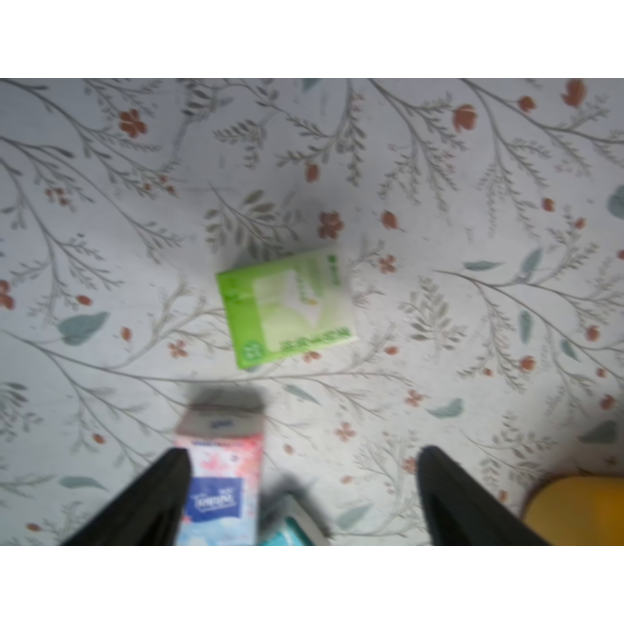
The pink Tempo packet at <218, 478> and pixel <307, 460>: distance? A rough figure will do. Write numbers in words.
Six centimetres
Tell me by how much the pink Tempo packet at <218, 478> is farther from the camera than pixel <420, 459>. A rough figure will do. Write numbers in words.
Five centimetres
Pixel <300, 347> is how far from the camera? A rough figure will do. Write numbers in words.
Fifteen centimetres
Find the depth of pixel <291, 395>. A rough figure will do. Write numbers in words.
Eighteen centimetres
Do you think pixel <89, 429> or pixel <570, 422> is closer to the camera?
Pixel <89, 429>
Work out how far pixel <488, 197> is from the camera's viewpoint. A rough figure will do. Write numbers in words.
Eighteen centimetres
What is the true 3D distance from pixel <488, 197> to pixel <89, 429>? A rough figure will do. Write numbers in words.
Thirty centimetres
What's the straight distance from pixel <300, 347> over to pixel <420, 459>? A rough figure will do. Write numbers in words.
Seven centimetres
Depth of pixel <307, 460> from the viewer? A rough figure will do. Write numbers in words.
Nineteen centimetres
